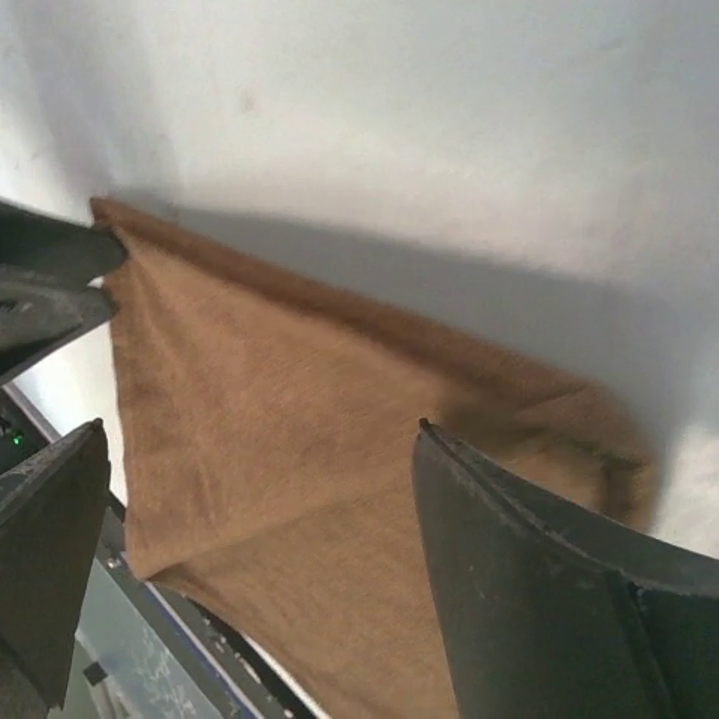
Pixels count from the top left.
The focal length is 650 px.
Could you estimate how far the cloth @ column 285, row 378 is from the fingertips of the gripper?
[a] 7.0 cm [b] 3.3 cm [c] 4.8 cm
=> a
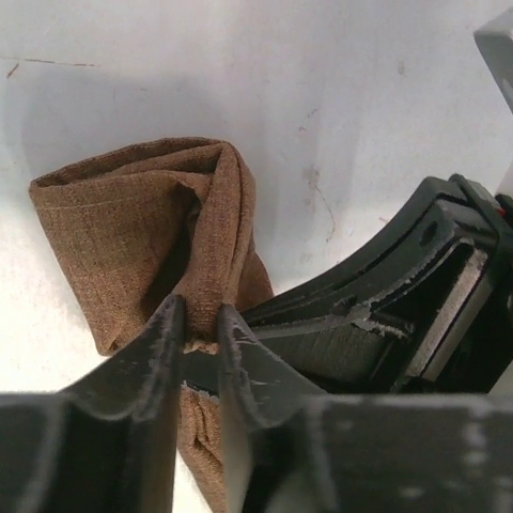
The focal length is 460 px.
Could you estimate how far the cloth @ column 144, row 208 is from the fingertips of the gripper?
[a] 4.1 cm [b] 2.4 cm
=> a
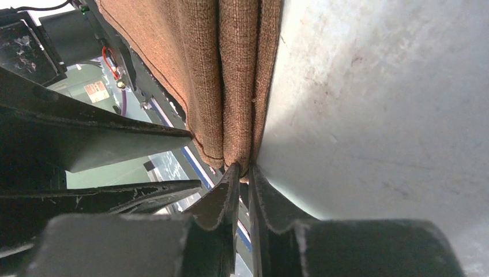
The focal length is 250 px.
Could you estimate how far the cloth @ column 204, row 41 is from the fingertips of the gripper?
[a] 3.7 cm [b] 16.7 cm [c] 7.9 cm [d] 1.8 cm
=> c
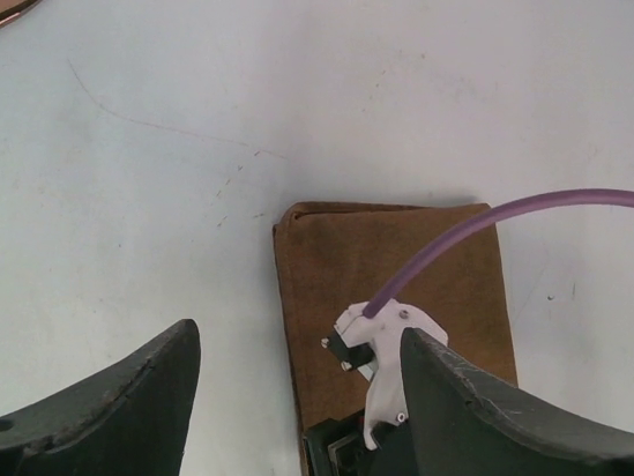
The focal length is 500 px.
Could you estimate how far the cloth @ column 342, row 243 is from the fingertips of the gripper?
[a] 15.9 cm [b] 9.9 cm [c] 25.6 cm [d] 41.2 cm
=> c
